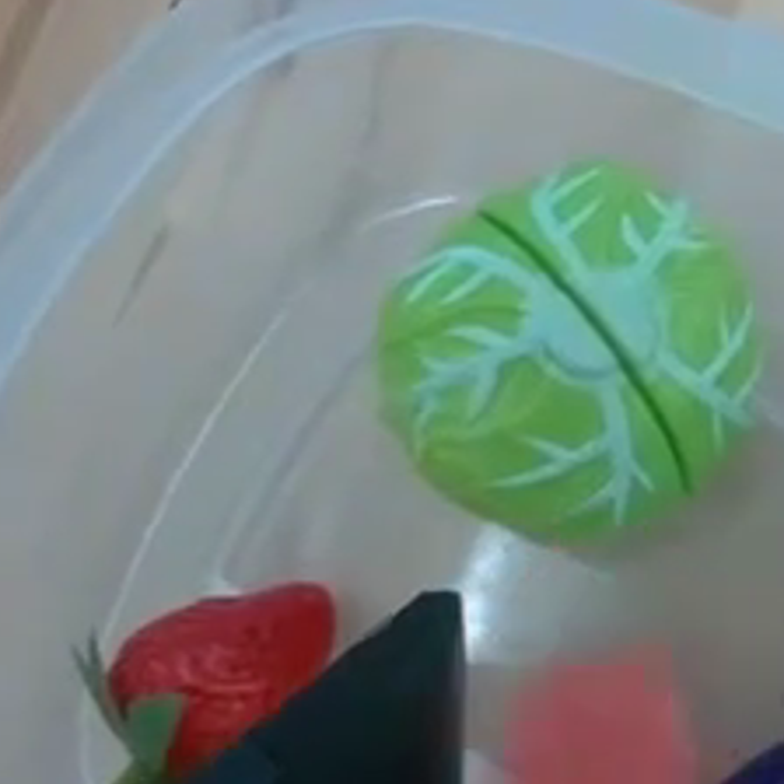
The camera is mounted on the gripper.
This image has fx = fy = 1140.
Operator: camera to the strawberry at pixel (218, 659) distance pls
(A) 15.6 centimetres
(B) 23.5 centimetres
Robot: A
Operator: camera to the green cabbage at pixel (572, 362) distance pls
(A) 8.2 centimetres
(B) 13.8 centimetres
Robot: B
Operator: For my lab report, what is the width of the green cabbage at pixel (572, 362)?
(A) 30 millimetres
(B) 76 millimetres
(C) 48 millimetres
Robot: C
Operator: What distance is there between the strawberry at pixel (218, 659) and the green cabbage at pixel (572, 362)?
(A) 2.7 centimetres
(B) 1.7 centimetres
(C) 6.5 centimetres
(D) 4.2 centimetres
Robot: C
